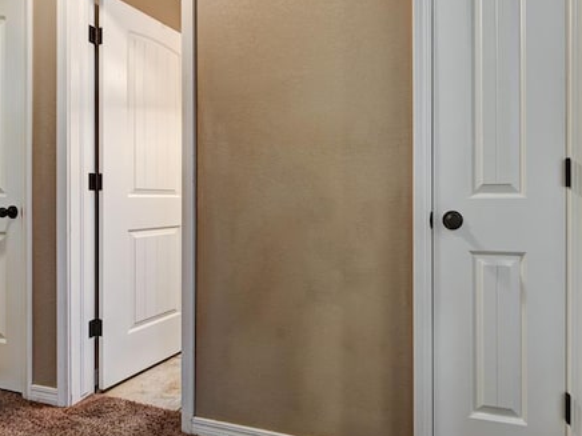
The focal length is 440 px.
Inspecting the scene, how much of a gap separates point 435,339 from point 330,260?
46 cm

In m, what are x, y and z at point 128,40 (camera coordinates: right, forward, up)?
(-0.85, 2.41, 0.94)

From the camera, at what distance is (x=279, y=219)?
5.66 ft

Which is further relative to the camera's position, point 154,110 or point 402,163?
point 154,110

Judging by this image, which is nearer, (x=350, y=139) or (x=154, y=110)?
(x=350, y=139)

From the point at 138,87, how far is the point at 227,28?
0.90m

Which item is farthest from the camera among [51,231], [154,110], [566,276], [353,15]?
[154,110]

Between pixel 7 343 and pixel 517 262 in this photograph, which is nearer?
pixel 517 262

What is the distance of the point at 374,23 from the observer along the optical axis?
5.00 feet

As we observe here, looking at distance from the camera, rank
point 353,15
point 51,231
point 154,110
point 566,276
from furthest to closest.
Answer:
point 154,110, point 51,231, point 353,15, point 566,276

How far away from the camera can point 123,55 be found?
2.37 metres

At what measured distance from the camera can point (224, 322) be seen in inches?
72.6

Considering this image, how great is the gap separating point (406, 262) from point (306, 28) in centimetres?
94

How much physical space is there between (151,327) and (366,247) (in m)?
1.61

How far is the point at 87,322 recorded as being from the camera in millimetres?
2263

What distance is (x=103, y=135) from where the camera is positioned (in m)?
2.28

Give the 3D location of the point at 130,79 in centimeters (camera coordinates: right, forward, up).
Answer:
(-85, 243, 74)

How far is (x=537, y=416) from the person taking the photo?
137 cm

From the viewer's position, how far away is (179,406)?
2.15 metres

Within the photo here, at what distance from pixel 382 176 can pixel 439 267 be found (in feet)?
1.22

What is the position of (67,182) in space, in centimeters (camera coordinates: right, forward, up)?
(-103, 217, 17)

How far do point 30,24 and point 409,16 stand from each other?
1.84 metres

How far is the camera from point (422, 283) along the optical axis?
1.47 m
